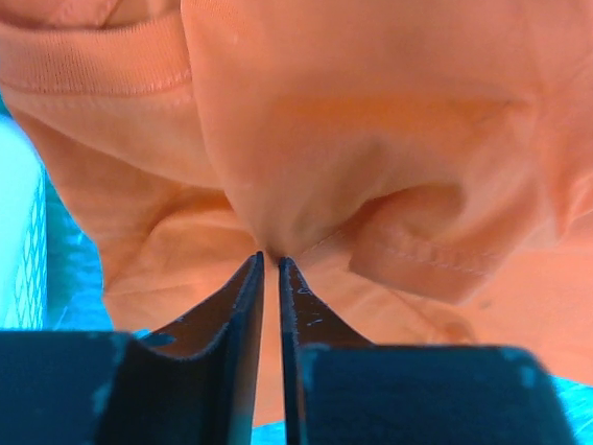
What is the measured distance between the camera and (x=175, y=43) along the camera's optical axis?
0.411 feet

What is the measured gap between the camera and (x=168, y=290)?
183 mm

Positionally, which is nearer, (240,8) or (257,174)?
(240,8)

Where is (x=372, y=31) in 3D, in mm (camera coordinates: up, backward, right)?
(60, -128, 24)

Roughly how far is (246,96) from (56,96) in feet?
0.20

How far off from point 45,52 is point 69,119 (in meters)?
0.02

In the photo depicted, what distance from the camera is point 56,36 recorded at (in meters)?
0.12

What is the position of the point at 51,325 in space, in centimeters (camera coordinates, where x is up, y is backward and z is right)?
(-5.6, -21.9, -13.4)

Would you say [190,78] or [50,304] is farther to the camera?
[50,304]

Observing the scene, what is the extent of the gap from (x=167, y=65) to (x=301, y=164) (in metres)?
0.05

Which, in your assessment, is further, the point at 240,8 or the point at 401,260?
the point at 401,260

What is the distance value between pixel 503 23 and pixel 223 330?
127mm

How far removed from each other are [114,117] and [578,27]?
0.15 metres

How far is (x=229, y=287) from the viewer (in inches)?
4.31

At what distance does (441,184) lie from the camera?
152mm

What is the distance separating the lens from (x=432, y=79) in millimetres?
140

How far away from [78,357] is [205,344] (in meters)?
0.04

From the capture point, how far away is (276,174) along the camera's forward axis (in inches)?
5.74

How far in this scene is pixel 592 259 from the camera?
20.5cm

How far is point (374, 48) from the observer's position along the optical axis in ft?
0.43

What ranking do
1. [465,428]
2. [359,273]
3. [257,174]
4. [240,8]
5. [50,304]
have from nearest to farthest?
[465,428], [240,8], [257,174], [359,273], [50,304]

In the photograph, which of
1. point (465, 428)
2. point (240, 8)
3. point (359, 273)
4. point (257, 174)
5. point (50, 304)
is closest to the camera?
point (465, 428)

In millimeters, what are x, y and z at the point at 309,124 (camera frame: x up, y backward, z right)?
(34, -141, 4)
